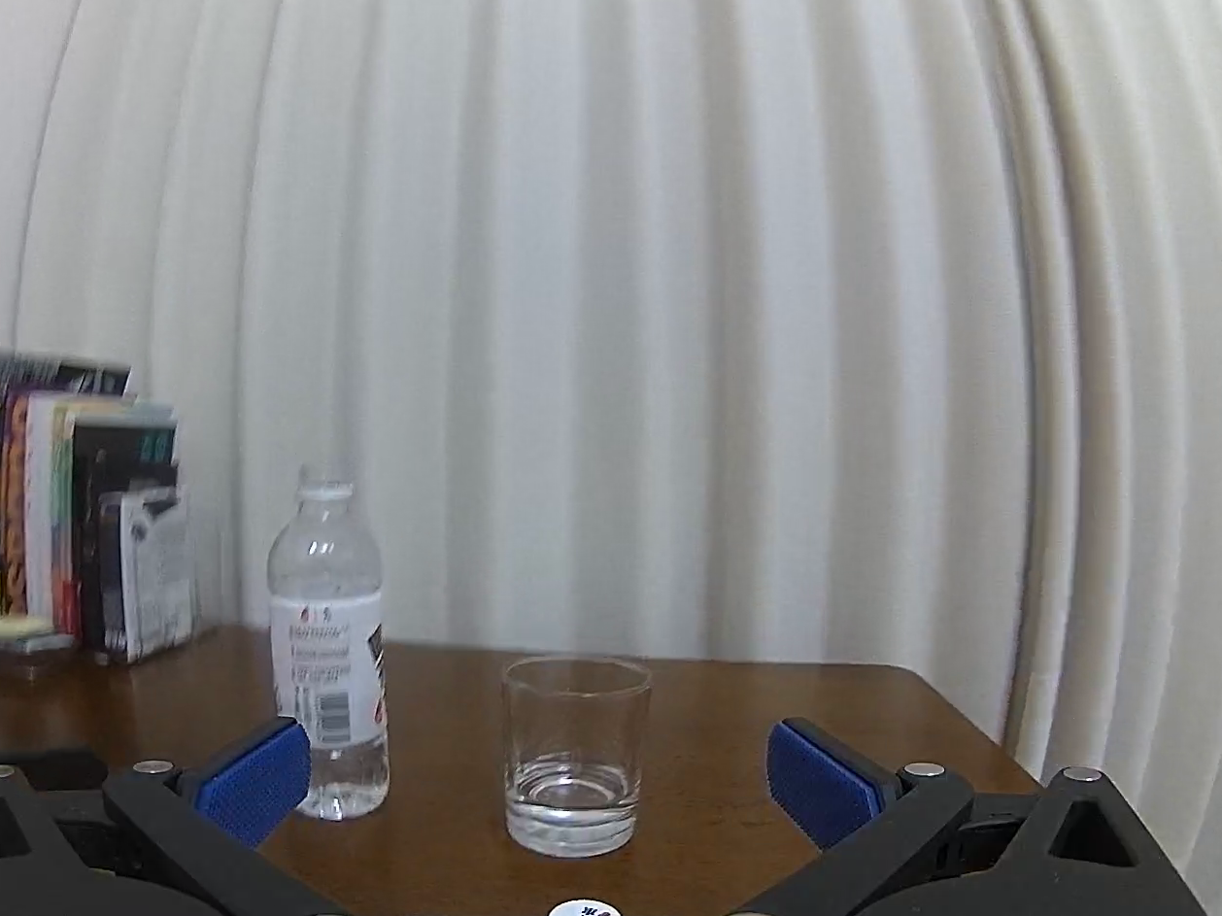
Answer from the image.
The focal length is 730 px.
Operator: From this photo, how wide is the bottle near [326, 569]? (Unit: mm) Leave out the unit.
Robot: 55
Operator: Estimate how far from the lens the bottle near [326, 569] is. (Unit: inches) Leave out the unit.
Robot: 13
